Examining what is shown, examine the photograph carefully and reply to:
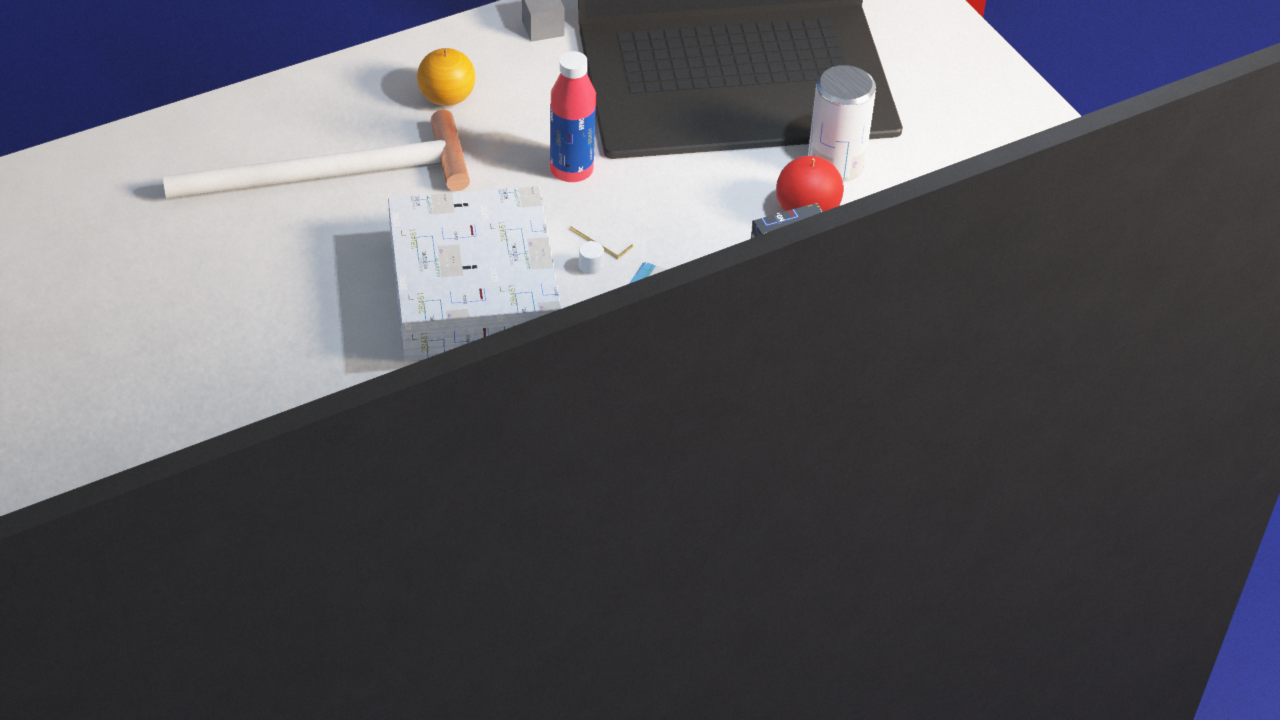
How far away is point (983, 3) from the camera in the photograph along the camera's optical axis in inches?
157.55

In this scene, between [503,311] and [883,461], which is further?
[503,311]

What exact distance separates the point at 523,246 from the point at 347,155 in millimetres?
271

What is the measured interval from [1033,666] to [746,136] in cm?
69.0

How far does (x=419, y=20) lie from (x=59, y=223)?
1.614 meters

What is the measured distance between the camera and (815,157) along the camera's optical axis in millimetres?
2506

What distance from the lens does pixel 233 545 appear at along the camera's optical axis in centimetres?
171.3

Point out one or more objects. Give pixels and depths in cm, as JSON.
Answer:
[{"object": "block", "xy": [543, 19], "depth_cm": 270.7}, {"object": "can", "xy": [842, 118], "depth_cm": 250.4}]

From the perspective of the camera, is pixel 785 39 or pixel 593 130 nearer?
pixel 593 130

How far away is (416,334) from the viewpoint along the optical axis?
7.678 feet

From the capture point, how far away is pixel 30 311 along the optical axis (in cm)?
240.0

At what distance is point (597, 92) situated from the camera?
8.694ft

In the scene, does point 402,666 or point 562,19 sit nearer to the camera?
point 402,666

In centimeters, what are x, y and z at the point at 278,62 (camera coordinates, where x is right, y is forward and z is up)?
(-62.9, 393.0, 51.7)

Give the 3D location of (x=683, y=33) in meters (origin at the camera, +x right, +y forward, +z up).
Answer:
(0.052, 2.727, 0.394)

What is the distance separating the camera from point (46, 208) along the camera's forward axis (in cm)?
250.6

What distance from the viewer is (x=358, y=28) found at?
399.9 cm

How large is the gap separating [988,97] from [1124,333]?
0.594 m
